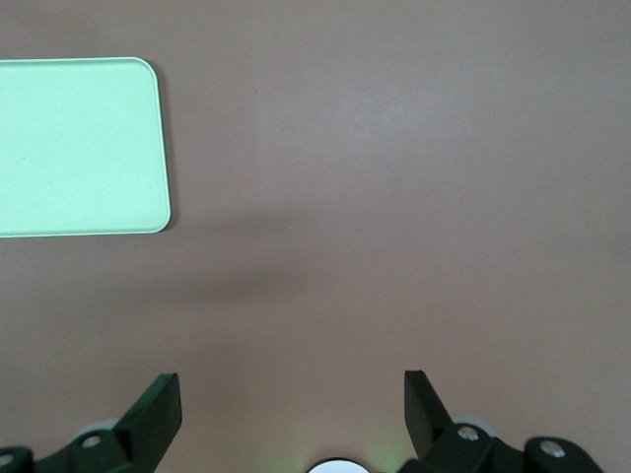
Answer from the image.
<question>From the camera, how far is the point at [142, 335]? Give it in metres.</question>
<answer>0.660 m or so.</answer>
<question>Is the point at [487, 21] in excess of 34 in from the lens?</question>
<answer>No.</answer>
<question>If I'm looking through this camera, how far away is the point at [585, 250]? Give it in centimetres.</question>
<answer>The camera is 63.4 cm from the point at [585, 250].</answer>
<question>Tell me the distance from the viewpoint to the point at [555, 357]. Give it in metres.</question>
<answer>Close to 0.673 m.</answer>
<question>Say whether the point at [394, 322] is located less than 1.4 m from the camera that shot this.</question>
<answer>Yes.</answer>
